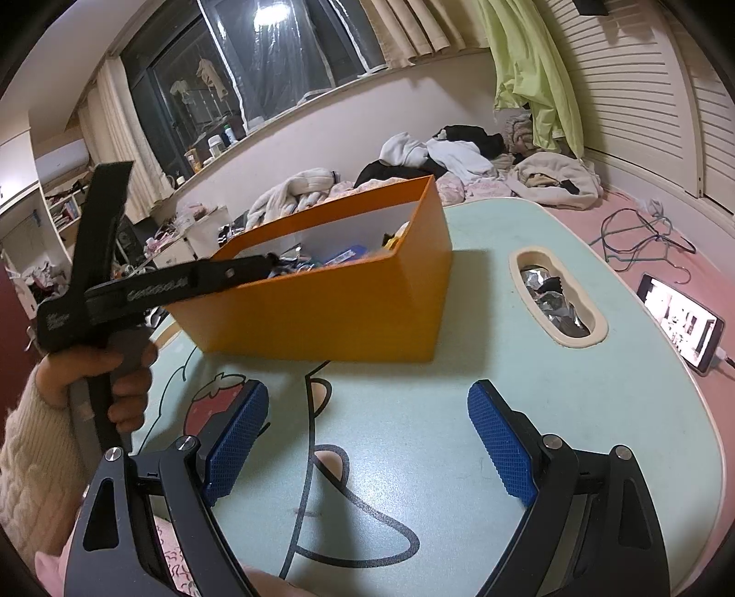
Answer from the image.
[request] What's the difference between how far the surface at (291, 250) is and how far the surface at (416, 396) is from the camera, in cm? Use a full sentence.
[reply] How much farther the surface at (291, 250) is than the surface at (416, 396) from the camera: 15.1 cm.
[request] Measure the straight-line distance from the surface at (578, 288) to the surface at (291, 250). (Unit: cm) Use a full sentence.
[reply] The actual distance between the surface at (578, 288) and the surface at (291, 250) is close to 26.1 cm.
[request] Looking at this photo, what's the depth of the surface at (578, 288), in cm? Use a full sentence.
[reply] The surface at (578, 288) is at a depth of 14.1 cm.
